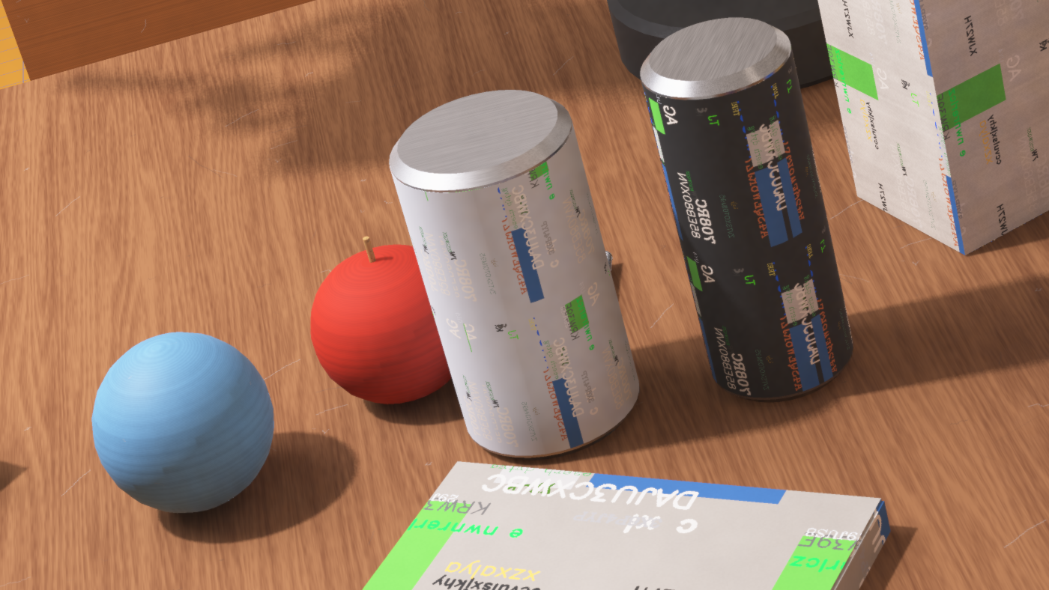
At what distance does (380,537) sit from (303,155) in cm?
31.2

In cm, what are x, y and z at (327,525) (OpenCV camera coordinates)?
(-7.2, 8.4, 104.3)

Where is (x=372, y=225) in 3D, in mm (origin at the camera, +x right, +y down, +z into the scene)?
(-65, -30, 1227)

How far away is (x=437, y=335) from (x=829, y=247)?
15.2cm

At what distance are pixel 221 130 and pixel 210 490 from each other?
1.095 ft

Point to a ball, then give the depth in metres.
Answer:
[183,422], 1.028 metres

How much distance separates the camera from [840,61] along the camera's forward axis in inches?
43.82

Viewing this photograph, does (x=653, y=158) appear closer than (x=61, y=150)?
Yes

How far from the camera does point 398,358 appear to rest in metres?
1.07

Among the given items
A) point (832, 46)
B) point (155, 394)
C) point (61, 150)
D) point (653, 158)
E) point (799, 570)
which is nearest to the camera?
point (799, 570)

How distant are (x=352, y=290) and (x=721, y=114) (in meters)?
0.17

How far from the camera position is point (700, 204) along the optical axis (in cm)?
100.0

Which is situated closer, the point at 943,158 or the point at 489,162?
the point at 489,162

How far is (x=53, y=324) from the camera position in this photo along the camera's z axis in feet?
4.00

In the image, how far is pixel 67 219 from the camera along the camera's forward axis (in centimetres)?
129.9

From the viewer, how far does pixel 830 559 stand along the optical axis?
0.93m

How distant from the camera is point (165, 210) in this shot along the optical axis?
128.4cm

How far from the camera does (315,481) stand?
106.9 cm
